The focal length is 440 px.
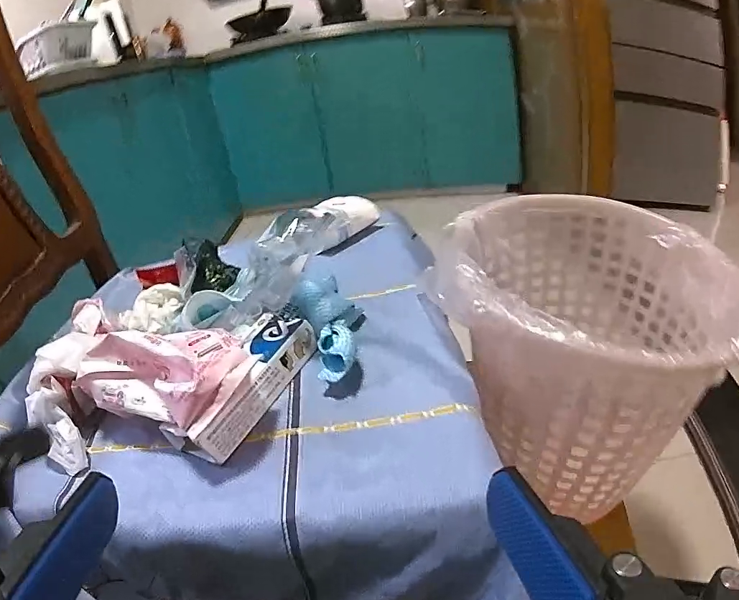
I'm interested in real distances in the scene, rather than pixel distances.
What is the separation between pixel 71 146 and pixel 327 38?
115.8 centimetres

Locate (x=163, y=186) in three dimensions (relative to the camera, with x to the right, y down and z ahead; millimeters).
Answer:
(-628, -372, 1247)

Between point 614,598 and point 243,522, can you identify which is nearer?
point 614,598

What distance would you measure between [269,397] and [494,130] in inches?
70.24

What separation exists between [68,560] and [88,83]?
1176 mm

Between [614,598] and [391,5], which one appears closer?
[614,598]

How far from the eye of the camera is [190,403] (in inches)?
8.87

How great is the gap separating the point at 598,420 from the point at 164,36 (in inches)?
92.31

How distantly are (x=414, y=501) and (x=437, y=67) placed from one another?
1.788 m

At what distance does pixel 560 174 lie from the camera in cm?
141.5

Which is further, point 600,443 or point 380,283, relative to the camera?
point 380,283

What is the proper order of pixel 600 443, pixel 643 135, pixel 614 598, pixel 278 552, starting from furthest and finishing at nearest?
1. pixel 643 135
2. pixel 600 443
3. pixel 278 552
4. pixel 614 598

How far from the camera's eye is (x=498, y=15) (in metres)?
1.524

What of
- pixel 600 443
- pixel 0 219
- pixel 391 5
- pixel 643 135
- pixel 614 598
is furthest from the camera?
pixel 391 5

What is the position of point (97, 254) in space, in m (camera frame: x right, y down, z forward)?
(-0.355, -0.069, 0.504)

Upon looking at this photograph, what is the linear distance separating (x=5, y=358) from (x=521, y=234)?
31.00 inches

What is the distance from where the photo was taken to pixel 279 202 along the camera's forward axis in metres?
1.937

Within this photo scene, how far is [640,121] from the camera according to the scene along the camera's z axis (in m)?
1.510

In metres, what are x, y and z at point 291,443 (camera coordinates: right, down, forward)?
(-0.046, 0.087, 0.257)

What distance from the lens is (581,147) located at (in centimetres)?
120.1

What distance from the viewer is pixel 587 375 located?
0.253 m

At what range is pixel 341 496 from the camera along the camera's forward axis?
0.221m

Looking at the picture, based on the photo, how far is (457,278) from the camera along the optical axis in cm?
29.9
